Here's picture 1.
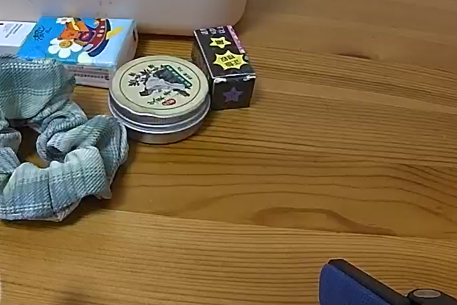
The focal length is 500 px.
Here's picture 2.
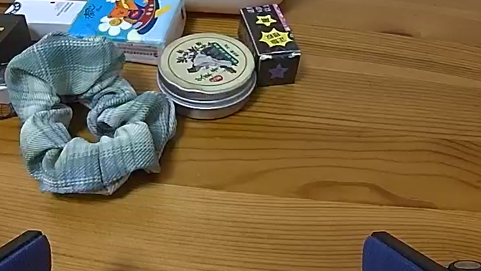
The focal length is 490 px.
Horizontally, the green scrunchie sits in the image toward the left.
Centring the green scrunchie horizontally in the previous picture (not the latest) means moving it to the right.
